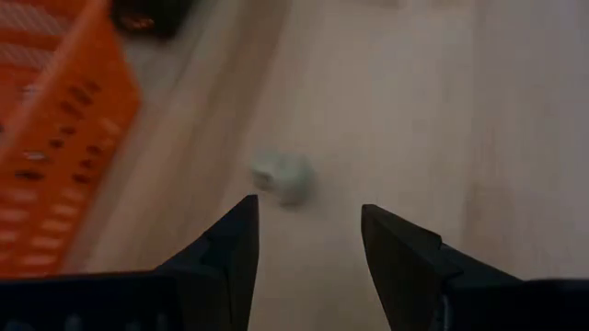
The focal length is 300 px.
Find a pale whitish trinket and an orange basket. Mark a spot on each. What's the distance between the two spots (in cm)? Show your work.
Pale whitish trinket: at (284, 176), depth ≈ 14.0 cm
Orange basket: at (51, 129), depth ≈ 10.7 cm
Gap across the image ≈ 8.6 cm
Depth gap = 14.0 - 10.7 = 3.3 cm
Straight-line distance = √(gap across the image² + depth gap²) = √(8.6² + 3.3²) = 9.2 cm
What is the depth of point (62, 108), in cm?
11.0
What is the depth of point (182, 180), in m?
0.148
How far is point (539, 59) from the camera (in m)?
0.169
